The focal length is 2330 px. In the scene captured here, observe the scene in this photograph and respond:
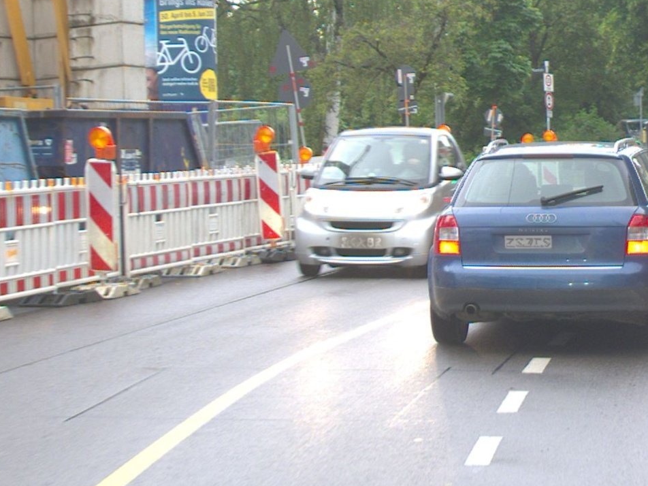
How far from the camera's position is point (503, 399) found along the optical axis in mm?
13123

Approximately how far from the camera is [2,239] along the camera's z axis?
19044mm

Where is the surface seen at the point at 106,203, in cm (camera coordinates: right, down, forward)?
(-200, -36, 2156)

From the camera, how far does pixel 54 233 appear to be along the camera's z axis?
20.2 meters

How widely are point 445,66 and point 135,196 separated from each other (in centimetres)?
2595

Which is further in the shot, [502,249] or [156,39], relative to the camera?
[156,39]

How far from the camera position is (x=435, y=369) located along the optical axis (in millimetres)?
14710

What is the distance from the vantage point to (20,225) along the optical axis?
19338mm

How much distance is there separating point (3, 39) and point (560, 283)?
63.6 ft

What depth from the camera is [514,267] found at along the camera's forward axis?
1503 cm

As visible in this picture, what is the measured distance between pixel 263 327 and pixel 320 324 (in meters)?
0.49

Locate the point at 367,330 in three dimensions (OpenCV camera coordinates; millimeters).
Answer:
(325, 648, 17396)

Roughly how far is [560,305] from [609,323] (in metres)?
0.36

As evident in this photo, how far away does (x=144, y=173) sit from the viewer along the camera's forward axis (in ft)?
81.1

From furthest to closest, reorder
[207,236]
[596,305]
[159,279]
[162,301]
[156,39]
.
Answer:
[156,39]
[207,236]
[159,279]
[162,301]
[596,305]

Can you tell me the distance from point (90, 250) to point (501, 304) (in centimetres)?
712

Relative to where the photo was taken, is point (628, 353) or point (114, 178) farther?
point (114, 178)

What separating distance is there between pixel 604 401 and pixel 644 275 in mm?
1779

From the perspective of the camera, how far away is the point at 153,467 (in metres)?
10.7

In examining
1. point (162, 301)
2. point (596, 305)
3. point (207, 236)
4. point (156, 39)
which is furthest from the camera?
point (156, 39)

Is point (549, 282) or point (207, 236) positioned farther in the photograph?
point (207, 236)

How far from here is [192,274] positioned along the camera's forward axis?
2462 cm

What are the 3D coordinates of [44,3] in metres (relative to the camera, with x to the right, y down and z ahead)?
(-3.97, -3.38, 33.20)
